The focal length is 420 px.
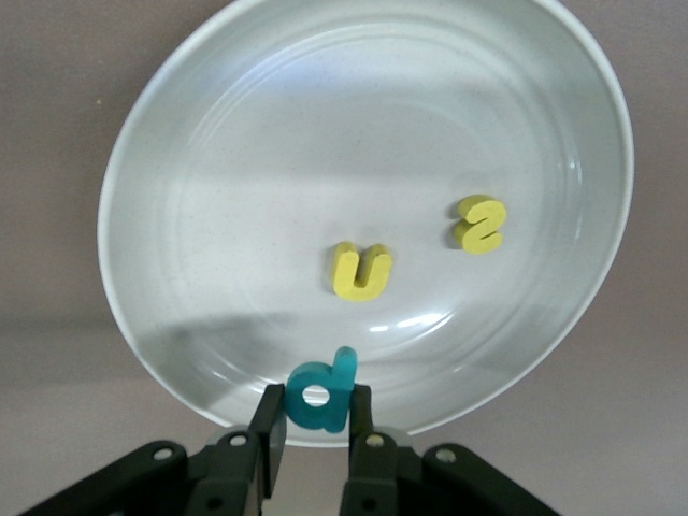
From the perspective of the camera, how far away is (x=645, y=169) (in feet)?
0.614

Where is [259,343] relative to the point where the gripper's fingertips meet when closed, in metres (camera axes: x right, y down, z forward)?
(-0.028, -0.022, 0.023)

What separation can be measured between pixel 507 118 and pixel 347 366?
0.360 ft

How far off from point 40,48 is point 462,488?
170mm

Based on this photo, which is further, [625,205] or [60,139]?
[625,205]

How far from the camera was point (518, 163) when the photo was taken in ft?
0.551

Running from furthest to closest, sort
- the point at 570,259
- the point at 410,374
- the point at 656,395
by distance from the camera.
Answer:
the point at 656,395 → the point at 410,374 → the point at 570,259

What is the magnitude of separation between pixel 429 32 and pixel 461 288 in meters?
0.111

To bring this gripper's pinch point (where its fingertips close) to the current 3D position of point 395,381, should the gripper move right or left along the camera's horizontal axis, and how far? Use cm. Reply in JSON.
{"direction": "right", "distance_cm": 3.5}

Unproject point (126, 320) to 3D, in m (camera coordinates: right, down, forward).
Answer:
(-0.078, 0.022, 0.147)

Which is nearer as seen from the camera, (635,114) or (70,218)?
(70,218)

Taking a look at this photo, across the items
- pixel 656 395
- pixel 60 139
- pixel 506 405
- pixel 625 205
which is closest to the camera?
pixel 60 139

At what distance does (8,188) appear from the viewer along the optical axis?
14.2cm

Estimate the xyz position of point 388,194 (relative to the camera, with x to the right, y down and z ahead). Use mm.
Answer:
(17, -26, 165)

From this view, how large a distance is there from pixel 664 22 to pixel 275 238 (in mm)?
169

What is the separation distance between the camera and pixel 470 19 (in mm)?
131

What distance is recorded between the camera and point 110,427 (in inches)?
8.01

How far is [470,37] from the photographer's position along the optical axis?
137 millimetres

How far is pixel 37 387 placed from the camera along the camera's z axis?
18.4cm

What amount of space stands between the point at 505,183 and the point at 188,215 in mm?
126

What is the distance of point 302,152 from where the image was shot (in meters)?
0.150

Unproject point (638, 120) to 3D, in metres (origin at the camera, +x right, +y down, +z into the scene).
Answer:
(0.124, -0.059, 0.175)

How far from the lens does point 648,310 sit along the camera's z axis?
0.234 m

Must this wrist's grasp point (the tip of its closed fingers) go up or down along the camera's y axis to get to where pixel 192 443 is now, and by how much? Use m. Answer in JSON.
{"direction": "down", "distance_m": 0.038}

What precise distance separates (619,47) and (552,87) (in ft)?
0.131

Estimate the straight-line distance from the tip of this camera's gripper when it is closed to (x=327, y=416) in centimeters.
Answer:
1.6

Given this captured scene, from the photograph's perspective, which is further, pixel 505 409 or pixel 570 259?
pixel 505 409
